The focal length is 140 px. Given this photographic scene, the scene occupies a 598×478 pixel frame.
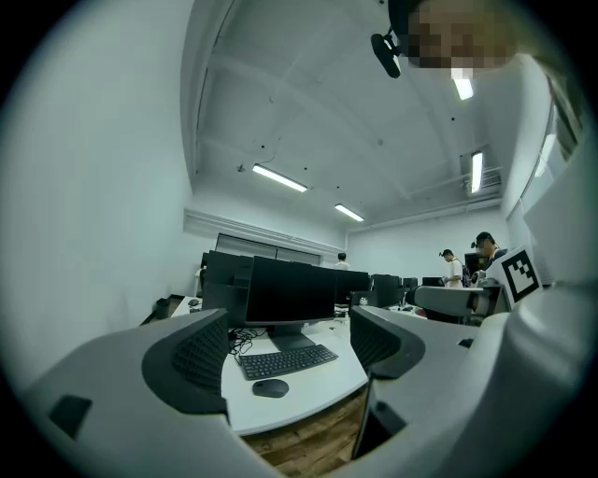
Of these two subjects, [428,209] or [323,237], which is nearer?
[428,209]

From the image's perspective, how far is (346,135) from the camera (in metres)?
2.020

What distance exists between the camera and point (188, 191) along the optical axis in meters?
2.478

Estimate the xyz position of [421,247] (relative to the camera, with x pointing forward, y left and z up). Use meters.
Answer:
(3.211, -3.488, -0.240)

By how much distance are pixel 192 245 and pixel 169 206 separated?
148.4 centimetres

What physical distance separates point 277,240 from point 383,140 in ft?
11.372

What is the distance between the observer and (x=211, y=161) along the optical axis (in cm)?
282.3

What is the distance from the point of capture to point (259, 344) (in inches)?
23.11

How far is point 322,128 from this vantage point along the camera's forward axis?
6.722 ft

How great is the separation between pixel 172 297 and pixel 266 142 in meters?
3.980

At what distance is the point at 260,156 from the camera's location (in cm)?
276.6

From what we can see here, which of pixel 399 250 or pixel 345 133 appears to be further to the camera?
pixel 399 250

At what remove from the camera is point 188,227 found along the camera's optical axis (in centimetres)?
289.2

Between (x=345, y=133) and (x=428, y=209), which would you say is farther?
(x=428, y=209)

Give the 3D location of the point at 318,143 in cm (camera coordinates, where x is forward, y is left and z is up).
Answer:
(238.1, -39.4, 184.2)

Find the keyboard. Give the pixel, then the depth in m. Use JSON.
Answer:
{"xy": [287, 361], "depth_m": 0.453}

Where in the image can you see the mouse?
[269, 387]

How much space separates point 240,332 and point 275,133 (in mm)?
2934

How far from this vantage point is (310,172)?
3.205 m
